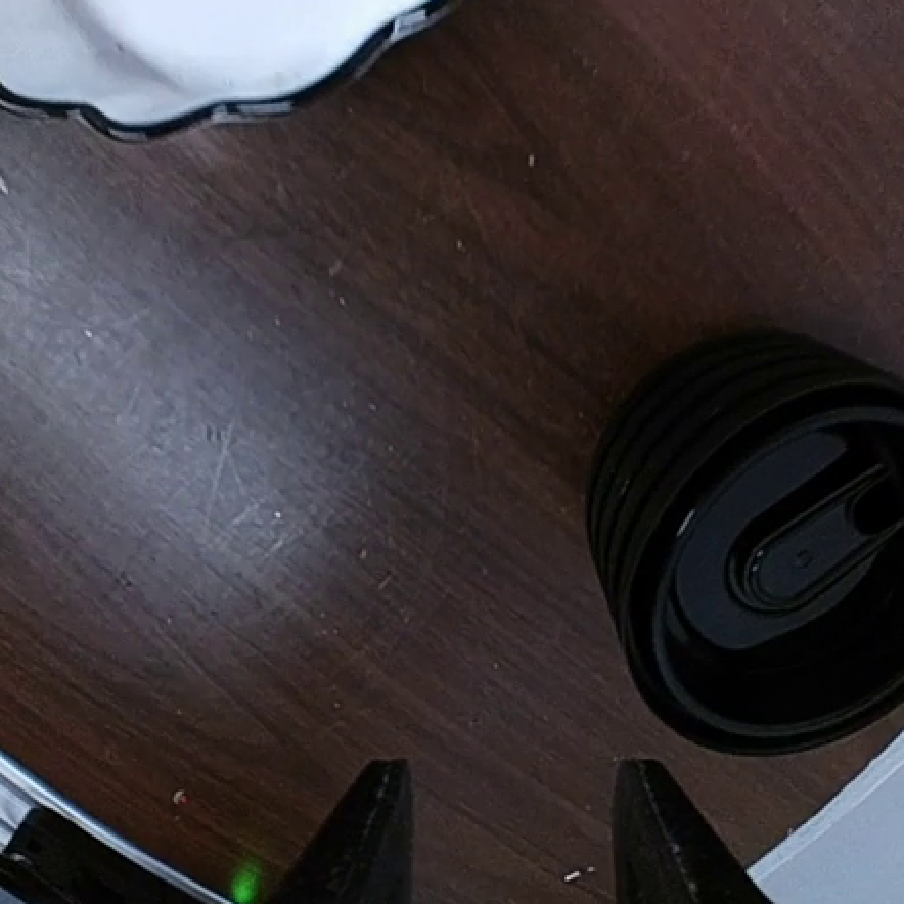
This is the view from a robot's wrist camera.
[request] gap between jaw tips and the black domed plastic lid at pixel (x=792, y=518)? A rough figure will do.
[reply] 9 cm.
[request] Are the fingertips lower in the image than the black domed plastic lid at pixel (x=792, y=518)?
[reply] Yes.
